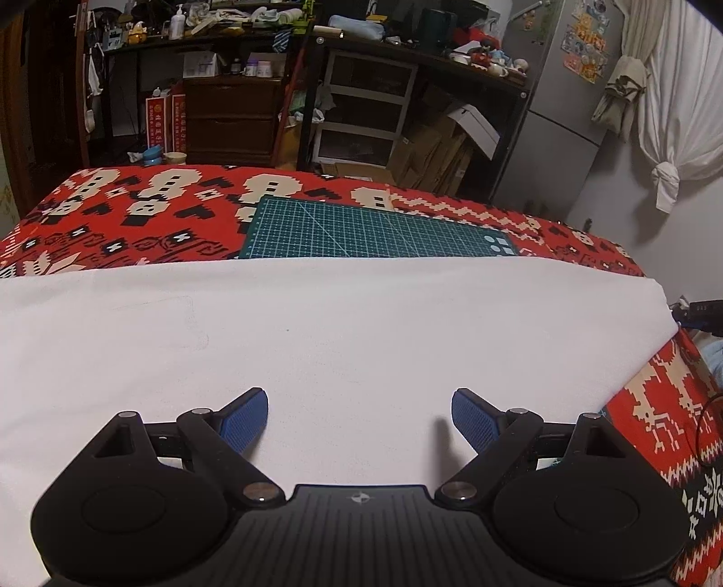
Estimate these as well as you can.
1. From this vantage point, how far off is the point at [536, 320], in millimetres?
250 millimetres or so.
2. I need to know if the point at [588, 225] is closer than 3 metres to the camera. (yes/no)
yes
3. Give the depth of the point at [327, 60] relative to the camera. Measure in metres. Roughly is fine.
Close to 1.35 metres.
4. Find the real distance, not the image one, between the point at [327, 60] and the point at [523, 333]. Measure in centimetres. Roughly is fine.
Estimated: 176 centimetres.
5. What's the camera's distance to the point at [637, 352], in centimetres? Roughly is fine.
I'd estimate 26 centimetres.
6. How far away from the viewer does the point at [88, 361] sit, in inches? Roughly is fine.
Roughly 6 inches.
